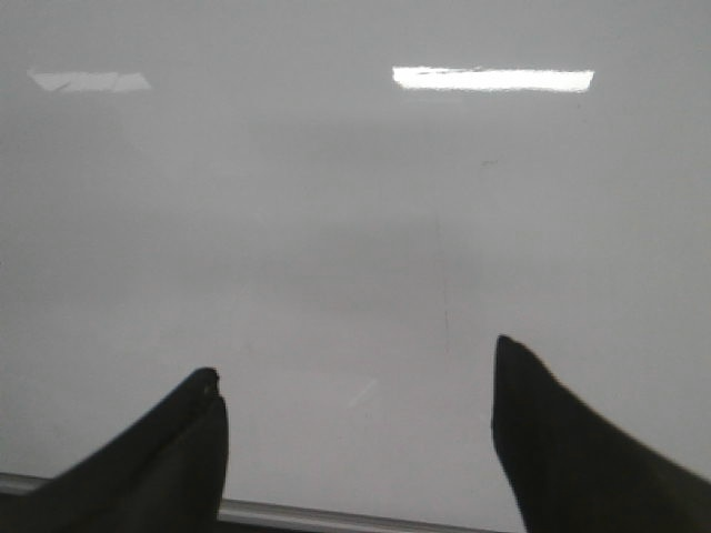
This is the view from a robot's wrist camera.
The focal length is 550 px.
Prompt: what depth is the surface at [596, 166] at
Use centimetres. Answer in JSON.
Response: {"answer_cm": 30.4}

Prompt: Could you estimate how far the surface at [428, 193] is from the camera, in centimetres? Answer in JSON.
Response: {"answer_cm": 32.1}

Prompt: Which of the surface at [678, 194] or the surface at [156, 298] is the shorter distance from the camera? Answer in JSON.
Response: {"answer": "surface at [678, 194]"}

Prompt: i need the depth for the surface at [264, 405]
Use centimetres. Answer in JSON.
Response: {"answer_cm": 36.7}

Prompt: Give me the depth of the surface at [653, 399]. Use centimetres. Answer in JSON.
Response: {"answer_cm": 32.9}

